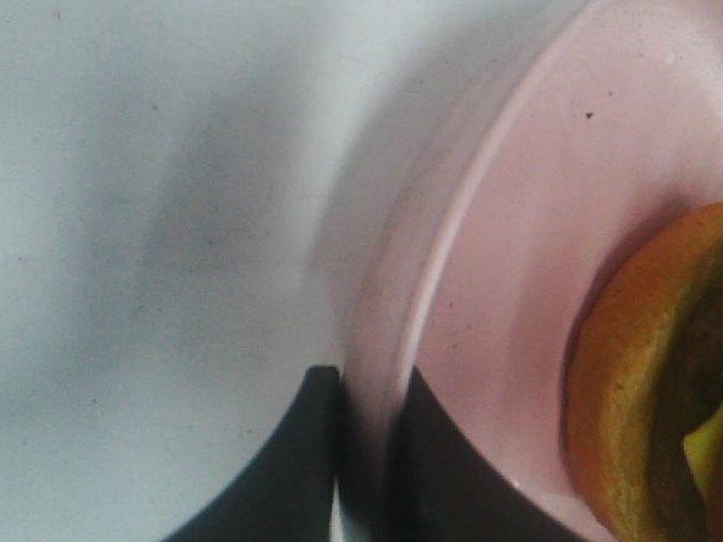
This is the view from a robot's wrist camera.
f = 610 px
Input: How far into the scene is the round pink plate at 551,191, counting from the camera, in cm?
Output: 15.2 cm
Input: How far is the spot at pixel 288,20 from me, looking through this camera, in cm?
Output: 14.8 cm
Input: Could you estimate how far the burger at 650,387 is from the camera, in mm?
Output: 149 mm
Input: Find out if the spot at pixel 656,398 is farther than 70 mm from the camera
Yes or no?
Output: yes
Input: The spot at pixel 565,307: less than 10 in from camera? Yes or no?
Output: yes
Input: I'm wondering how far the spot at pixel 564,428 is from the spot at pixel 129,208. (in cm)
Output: 12.6 cm
